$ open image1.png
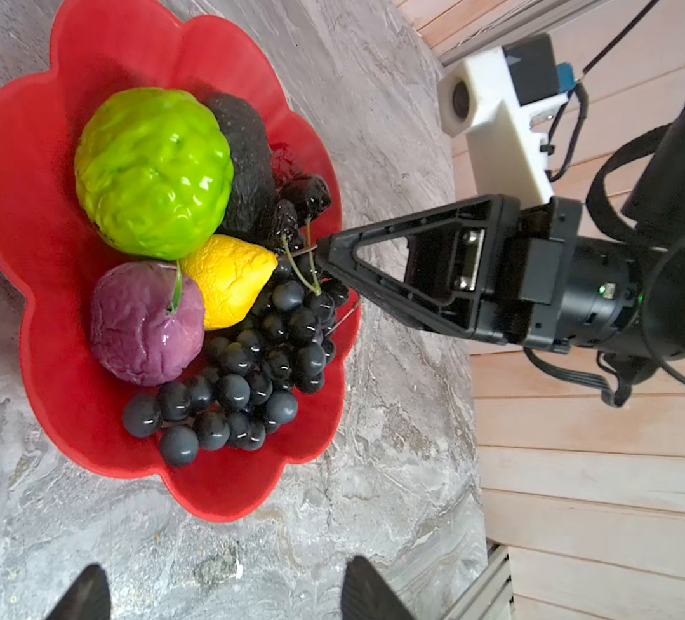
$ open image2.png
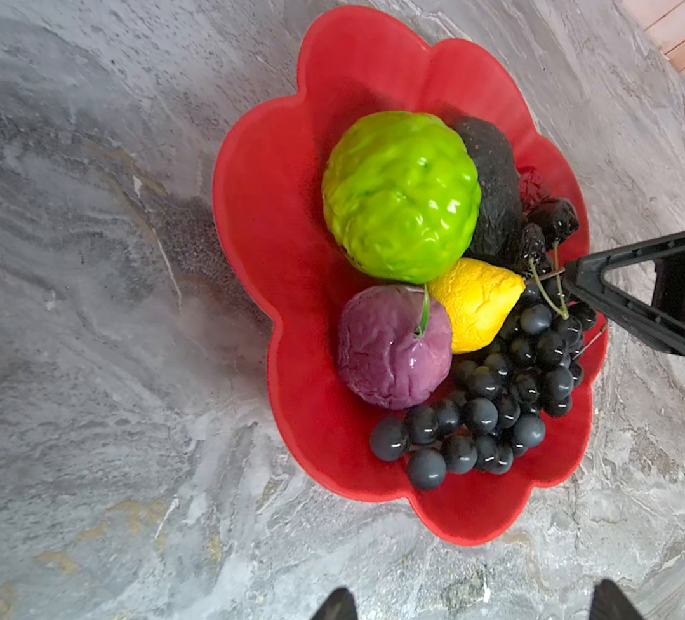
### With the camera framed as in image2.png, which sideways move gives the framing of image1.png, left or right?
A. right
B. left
A. right

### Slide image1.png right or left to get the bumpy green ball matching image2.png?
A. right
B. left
A. right

